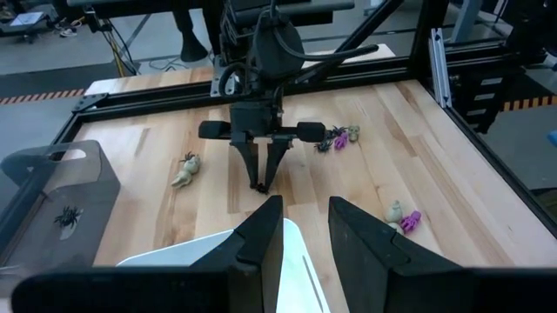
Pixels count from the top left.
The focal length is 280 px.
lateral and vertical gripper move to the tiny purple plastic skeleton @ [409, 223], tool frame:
right by 154 mm, down by 145 mm
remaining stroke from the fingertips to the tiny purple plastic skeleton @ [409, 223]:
215 mm
